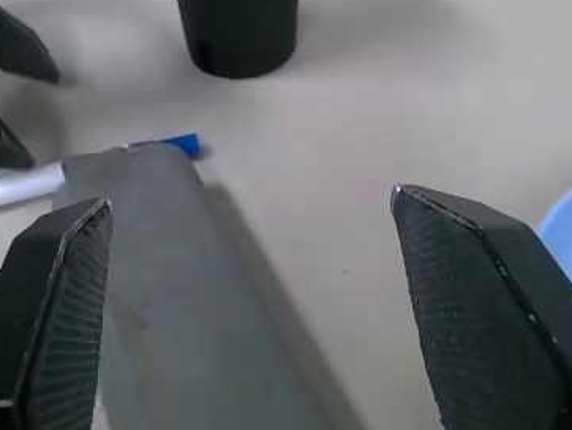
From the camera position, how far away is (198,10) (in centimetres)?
29.3

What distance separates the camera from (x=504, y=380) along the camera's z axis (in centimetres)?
7.3

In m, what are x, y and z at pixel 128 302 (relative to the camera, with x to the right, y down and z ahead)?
(-0.054, 0.030, 0.211)

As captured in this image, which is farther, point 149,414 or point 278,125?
point 278,125

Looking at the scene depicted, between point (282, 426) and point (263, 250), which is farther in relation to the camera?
point (263, 250)

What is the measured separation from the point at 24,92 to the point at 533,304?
30.7 centimetres

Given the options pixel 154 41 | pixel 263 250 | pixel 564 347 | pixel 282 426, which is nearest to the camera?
pixel 564 347

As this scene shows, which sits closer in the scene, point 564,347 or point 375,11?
point 564,347

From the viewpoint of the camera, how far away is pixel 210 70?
1.047 feet

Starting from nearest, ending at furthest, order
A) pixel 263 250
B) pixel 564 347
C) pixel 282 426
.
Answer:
pixel 564 347
pixel 282 426
pixel 263 250

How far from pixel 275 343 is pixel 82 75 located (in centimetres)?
19.8

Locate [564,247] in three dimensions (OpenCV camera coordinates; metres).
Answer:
(0.093, 0.011, 0.226)

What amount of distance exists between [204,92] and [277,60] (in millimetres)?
41

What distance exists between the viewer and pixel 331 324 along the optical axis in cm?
22.6

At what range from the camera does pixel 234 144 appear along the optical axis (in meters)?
0.288

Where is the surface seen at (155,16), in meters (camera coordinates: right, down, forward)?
(-0.077, -0.118, 0.359)

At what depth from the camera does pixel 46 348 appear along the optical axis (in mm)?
64

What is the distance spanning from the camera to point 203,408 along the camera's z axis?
18.5 centimetres

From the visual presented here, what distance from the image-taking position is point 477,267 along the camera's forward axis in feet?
0.260

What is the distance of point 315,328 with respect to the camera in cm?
22.5

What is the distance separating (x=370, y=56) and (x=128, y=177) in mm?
148

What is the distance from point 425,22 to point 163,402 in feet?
0.816

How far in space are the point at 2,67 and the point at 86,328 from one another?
0.901ft
